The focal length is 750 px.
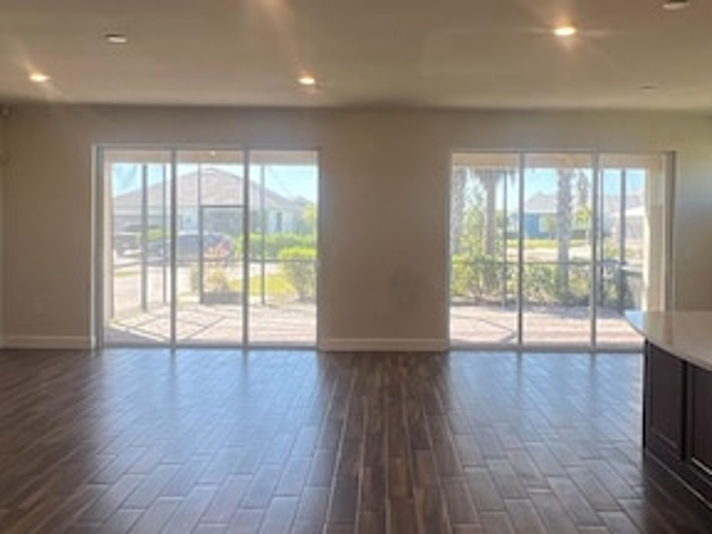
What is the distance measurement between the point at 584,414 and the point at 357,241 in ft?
11.8

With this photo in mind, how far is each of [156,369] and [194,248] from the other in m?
1.76

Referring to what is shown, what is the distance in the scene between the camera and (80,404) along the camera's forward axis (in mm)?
5982

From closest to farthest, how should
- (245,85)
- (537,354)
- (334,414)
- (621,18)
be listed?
1. (621,18)
2. (334,414)
3. (245,85)
4. (537,354)

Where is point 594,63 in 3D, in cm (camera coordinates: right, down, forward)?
(187, -160, 569)

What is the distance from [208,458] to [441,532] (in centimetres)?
170

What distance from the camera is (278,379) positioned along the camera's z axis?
6.87 metres

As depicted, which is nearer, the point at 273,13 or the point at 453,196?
the point at 273,13

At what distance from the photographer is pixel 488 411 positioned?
5665 mm

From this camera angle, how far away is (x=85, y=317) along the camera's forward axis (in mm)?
8627

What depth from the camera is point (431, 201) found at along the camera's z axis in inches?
330

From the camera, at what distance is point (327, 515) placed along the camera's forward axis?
3.66 m

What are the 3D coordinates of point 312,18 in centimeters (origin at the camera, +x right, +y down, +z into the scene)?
(-26, -152, 451)

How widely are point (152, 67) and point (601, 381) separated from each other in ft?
15.6

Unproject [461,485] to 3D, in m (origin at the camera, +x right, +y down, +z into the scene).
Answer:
(0.57, 1.17, 4.04)

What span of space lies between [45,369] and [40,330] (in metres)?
1.45

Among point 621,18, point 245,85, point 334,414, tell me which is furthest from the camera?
point 245,85

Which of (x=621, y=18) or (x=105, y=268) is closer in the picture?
(x=621, y=18)

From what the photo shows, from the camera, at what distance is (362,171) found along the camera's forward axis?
329 inches

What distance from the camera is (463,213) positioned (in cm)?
851

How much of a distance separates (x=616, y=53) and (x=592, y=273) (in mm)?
3718

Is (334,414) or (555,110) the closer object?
(334,414)

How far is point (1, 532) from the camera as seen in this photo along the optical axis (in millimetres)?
3540
